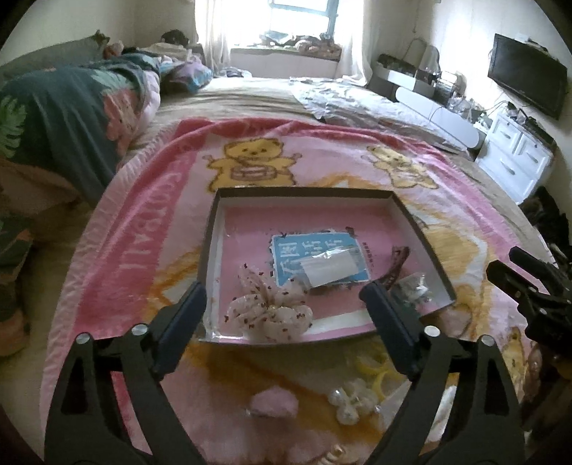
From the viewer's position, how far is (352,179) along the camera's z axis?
434 millimetres

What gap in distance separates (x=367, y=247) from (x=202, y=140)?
0.436 meters

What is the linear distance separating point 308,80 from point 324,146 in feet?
3.701

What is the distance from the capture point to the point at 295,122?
57.9 centimetres

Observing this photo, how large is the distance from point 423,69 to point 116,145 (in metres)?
2.855

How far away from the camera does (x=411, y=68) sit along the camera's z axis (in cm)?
192.5

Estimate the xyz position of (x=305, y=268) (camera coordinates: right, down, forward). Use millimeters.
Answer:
(22, 41, 253)

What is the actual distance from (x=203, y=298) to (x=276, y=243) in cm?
20.2

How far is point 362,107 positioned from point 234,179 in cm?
84.1

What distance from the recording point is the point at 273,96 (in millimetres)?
886

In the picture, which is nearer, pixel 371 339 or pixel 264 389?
pixel 264 389

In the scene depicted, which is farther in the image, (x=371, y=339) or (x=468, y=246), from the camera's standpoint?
(x=468, y=246)

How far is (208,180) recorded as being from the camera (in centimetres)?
38.7

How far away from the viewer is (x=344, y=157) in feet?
1.641

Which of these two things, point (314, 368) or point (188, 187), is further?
point (188, 187)

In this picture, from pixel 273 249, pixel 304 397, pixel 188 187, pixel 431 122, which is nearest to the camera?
pixel 304 397

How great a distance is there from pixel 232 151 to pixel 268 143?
9.1cm

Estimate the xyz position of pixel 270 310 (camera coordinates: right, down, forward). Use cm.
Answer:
(-1.5, 7.4, 20.2)

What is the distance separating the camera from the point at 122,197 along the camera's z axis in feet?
1.046

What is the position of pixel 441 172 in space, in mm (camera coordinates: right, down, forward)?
(465, -174, 534)

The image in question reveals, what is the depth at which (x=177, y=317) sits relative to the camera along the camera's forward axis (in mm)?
80

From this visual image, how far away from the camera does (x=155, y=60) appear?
0.646 m

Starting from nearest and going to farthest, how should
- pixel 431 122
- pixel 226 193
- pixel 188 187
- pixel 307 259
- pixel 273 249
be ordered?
pixel 307 259 → pixel 273 249 → pixel 226 193 → pixel 188 187 → pixel 431 122
